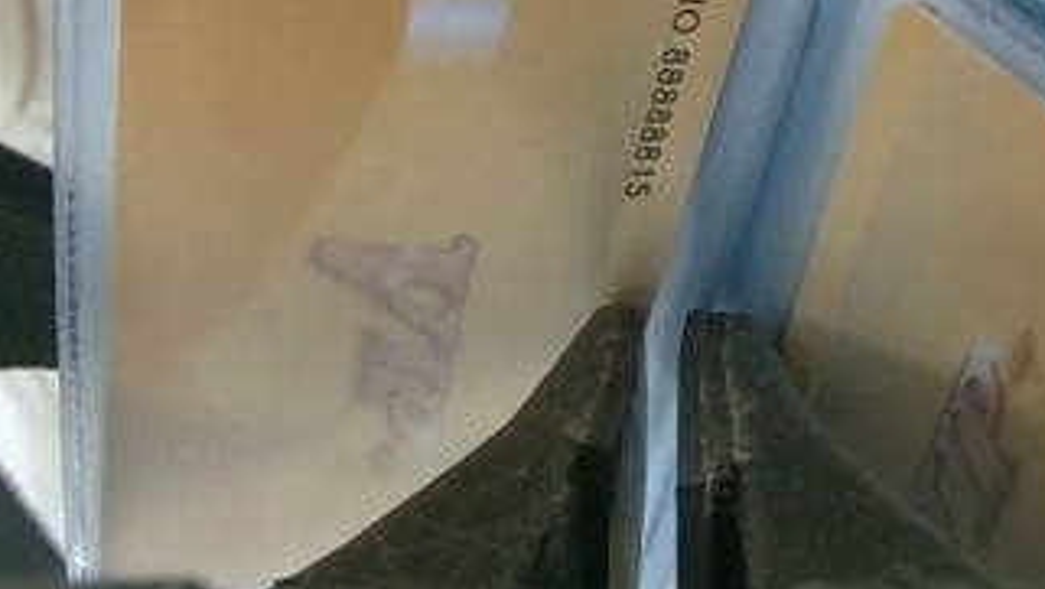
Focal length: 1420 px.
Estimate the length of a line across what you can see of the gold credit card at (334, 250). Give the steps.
Real size ≈ 5.1 cm
Edge pixels: (113, 233), (658, 275)
Size in pixels = √((658 - 113)² + (275 - 233)²) = 547 px
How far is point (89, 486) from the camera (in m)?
0.130
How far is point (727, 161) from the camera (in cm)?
13.6
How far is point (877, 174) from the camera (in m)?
0.125
